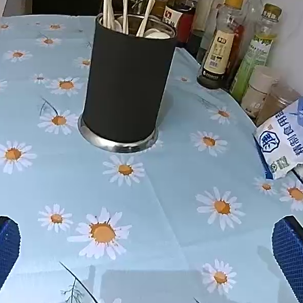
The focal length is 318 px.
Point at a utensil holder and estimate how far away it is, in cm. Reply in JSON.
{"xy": [129, 87], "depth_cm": 38.9}
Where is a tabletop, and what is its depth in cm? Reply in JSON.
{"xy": [147, 241], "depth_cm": 33.0}
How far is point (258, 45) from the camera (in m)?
0.56
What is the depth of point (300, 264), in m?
0.09
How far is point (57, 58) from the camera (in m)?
0.63
